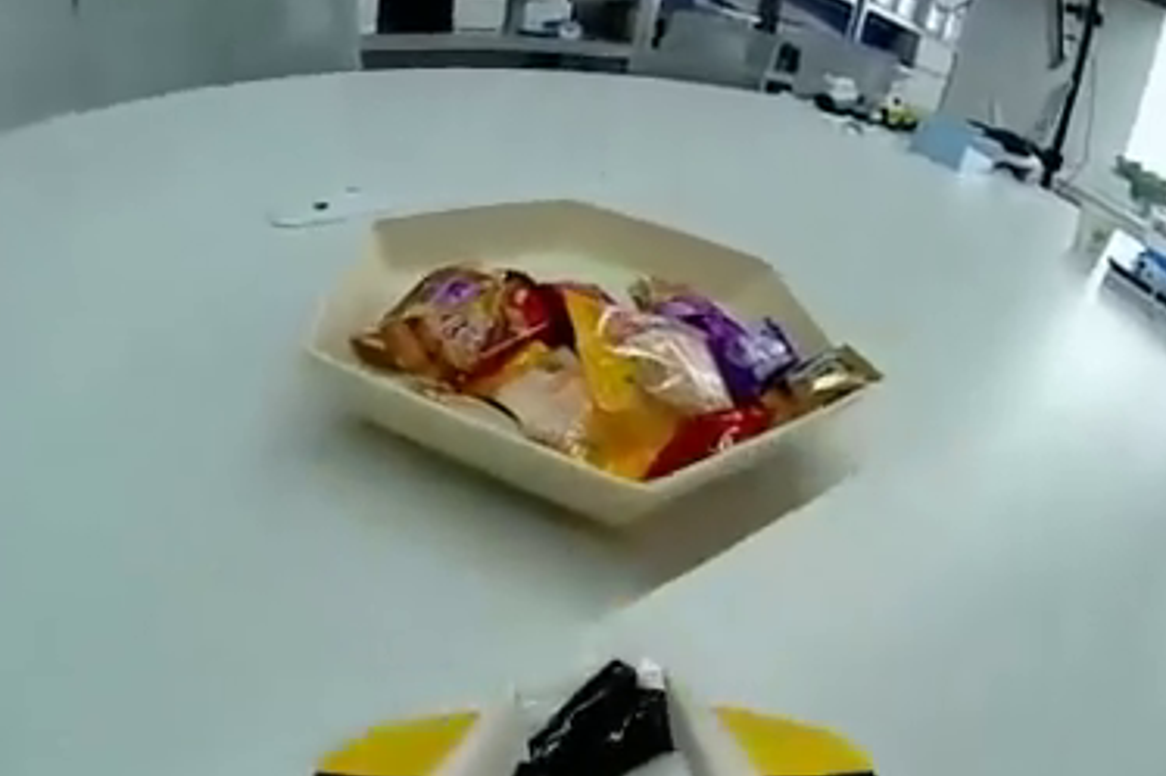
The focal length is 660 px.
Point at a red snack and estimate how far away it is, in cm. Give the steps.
Location: (709, 434)
Edge pixels: (654, 458), (766, 408)
Size in the image = √((766 − 654)² + (458 − 408)²) = 123 px
True size ≈ 3.9 cm
Distance from the camera = focal length × true size ÷ size in the image = 660 × 3.9 ÷ 123 = 20.9 cm
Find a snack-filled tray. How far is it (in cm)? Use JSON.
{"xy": [612, 363], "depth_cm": 20.2}
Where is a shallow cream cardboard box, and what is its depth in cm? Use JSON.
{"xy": [556, 238], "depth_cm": 32.9}
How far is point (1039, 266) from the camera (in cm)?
61.5
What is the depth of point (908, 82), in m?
3.805
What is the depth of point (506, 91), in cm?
78.1
